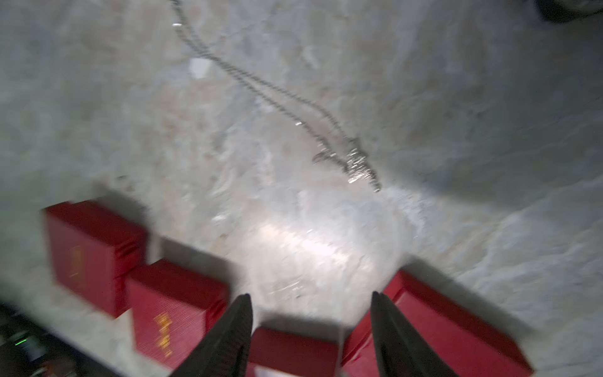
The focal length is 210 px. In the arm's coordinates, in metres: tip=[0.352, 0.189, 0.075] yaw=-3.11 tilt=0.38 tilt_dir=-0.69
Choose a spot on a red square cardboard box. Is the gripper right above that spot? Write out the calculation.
Red square cardboard box: pixel (179, 301)
Where the gripper would land: (334, 239)
Gap right in the image ≈ -0.119 m
Gap up in the image ≈ -0.053 m
Image right, in the arm's axes = (cos(yaw), sin(yaw)) = (cos(-3.11), sin(-3.11)) = (-1.000, -0.032)
Image up, in the arm's axes = (-sin(yaw), cos(yaw)) = (0.032, -1.000)
Move = gap right * image right + gap up * image up = -0.119 * (-1.000, -0.032) + (-0.053) * (0.032, -1.000) = (0.117, 0.057) m
New position = tip + move = (0.352, 0.189) + (0.117, 0.057) = (0.469, 0.246) m
Length of the move = sqrt(0.117^2 + 0.057^2) = 0.130 m
Lined up (within 0.02 m)? 0.130 >= 0.02, so no
